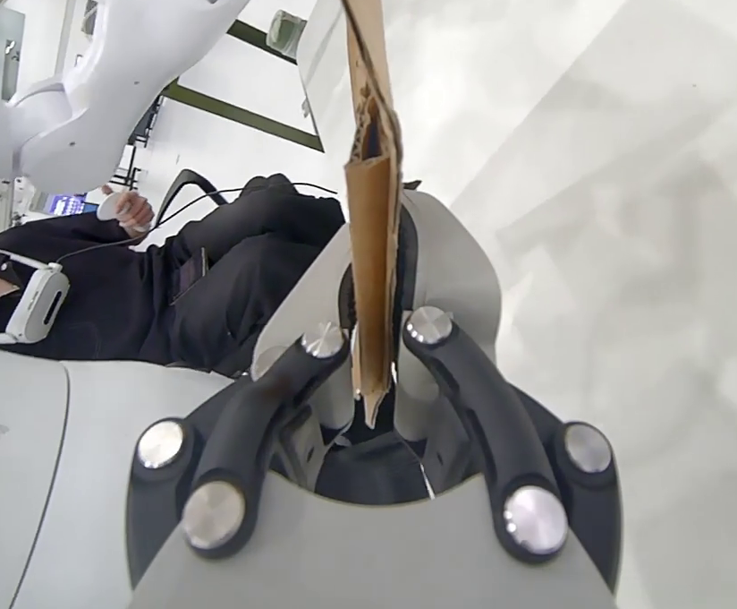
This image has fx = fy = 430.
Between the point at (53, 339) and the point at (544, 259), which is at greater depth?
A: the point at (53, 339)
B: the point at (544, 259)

A

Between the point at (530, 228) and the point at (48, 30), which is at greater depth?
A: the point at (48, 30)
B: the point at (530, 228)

A

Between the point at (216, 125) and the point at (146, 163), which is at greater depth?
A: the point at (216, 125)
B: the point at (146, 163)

B

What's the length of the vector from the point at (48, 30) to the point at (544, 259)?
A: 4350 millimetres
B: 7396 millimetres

B

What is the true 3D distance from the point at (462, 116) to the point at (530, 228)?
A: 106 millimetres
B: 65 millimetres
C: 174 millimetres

A

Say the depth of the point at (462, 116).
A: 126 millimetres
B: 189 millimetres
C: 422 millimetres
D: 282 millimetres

D

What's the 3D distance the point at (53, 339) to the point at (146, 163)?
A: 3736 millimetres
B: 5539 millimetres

B

